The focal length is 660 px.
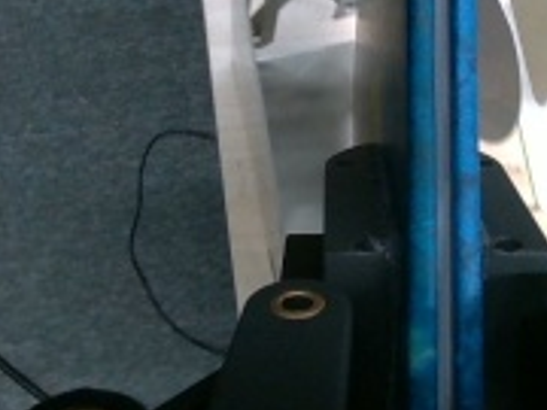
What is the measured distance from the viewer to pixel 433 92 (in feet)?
0.244

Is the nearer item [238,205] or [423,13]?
[423,13]

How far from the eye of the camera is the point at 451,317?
72mm

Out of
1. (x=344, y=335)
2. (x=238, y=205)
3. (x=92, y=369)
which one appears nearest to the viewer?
(x=344, y=335)

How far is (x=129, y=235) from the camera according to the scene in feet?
3.260

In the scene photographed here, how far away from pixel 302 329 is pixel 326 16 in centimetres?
33.4

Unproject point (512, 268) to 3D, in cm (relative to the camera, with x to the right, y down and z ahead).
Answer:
(2.8, 0.8, 7.7)

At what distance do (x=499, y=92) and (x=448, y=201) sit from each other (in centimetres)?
18.9

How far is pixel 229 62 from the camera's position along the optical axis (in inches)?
14.28

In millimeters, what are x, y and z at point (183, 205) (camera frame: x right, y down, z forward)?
(-129, -2, 1002)

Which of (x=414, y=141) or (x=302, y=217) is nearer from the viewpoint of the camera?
(x=414, y=141)

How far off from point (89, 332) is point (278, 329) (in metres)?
0.957

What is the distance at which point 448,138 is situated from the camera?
0.244 ft

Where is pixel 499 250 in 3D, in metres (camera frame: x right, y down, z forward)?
(0.027, 0.006, 0.078)

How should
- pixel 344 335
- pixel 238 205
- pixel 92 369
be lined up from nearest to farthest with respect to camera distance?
pixel 344 335 < pixel 238 205 < pixel 92 369

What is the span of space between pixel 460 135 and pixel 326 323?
1.01 inches

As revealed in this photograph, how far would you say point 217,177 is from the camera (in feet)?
3.310

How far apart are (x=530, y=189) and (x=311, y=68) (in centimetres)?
14.8

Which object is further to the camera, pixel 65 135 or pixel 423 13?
pixel 65 135

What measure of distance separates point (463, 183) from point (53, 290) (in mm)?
973

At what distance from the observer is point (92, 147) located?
1004mm

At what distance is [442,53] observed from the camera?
75 millimetres

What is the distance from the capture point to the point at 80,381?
3.180 ft
